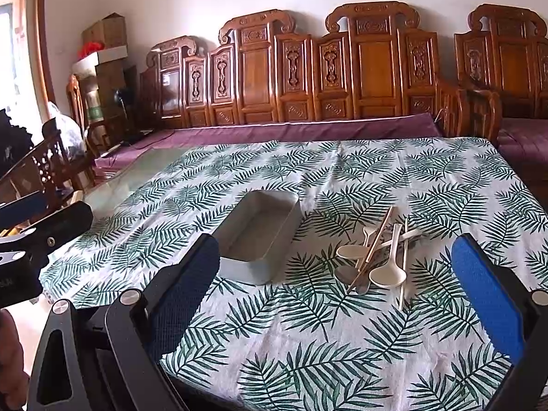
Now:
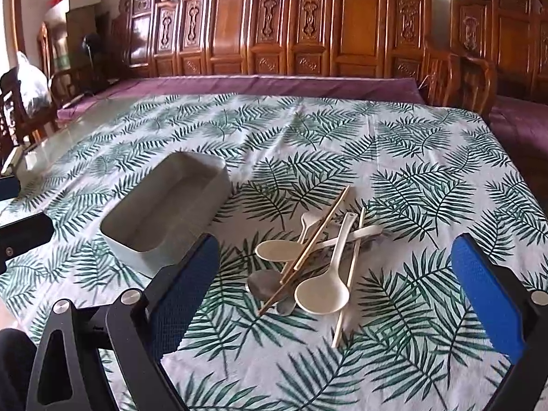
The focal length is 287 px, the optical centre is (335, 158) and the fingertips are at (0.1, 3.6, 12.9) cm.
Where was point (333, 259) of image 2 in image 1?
[390, 254]
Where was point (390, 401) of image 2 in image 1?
[444, 340]
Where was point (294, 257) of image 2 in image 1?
[363, 255]
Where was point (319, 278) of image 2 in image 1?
[383, 267]
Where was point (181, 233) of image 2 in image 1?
[276, 250]
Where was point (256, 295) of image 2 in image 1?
[342, 281]
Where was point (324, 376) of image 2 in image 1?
[397, 329]
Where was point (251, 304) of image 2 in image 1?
[336, 290]
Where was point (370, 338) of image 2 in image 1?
[424, 301]
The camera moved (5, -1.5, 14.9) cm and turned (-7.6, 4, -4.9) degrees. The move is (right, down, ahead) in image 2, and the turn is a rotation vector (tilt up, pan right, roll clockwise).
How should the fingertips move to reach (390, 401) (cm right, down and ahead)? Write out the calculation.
In image 1: (444, 340)
Lens distortion: too large to triangulate
Estimated depth ≈ 18.3 cm
Right of the camera ≈ 4.9 cm
Down from the camera ≈ 21.8 cm
From the fingertips = (right, down, depth) − fingertips = (4.9, 21.8, 18.3) − (0.1, 3.6, 12.9) = (4.8, 18.2, 5.4) cm
If I closed now, would that point be between the fingertips? no
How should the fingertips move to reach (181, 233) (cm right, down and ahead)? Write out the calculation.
In image 1: (276, 250)
Lens distortion: too large to triangulate
Estimated depth ≈ 30.4 cm
Right of the camera ≈ -18.8 cm
Down from the camera ≈ 9.2 cm
From the fingertips = (right, down, depth) − fingertips = (-18.8, 9.2, 30.4) − (0.1, 3.6, 12.9) = (-18.9, 5.6, 17.5) cm
If I closed now, would that point be between the fingertips? no
